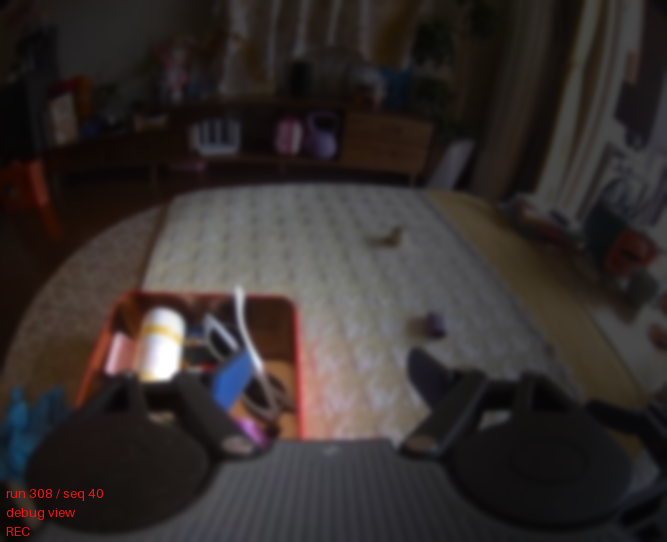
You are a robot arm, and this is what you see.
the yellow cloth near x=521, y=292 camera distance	0.45 metres
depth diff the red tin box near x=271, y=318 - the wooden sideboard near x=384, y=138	-1.26 metres
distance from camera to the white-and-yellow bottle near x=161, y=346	0.25 metres
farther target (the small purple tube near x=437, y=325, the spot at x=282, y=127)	the spot at x=282, y=127
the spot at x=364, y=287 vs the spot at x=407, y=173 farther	the spot at x=407, y=173
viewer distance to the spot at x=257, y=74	1.46 metres
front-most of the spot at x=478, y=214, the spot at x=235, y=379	the spot at x=235, y=379
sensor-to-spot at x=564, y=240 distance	0.59 metres
